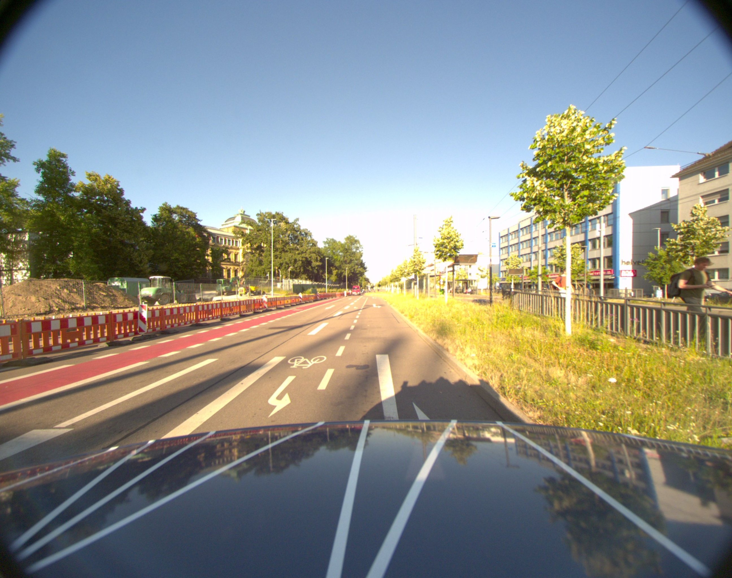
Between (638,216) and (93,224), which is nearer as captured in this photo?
(93,224)

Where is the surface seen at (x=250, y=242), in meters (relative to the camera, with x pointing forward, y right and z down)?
(74.70, -33.90, -14.25)

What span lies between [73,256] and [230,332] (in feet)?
118

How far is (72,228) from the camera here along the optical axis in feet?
102

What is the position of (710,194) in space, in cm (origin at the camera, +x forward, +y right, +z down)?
(2818, 3755, -1070)

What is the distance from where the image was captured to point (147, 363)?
6.38 meters

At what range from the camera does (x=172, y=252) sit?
41553 millimetres

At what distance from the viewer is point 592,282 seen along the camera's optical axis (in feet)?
144

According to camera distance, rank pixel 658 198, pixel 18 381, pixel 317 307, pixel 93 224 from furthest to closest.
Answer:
pixel 658 198 > pixel 93 224 > pixel 317 307 > pixel 18 381

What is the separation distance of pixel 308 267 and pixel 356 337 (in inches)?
2658

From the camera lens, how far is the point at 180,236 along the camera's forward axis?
42752 mm

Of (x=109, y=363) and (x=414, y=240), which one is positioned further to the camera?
(x=414, y=240)

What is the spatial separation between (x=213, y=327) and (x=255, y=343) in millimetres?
6025

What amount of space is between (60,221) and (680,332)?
49.1 meters

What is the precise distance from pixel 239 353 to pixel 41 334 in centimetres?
502

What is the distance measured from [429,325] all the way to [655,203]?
170ft

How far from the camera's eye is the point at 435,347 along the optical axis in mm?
6508

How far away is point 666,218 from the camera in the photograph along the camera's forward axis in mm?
38537

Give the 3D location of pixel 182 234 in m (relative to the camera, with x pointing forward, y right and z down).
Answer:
(43.99, -31.62, -9.82)

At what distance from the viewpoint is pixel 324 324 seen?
12.5m

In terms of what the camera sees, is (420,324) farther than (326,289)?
No

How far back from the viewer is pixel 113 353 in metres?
7.85

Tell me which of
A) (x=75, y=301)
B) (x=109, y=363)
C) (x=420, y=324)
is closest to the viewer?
(x=109, y=363)
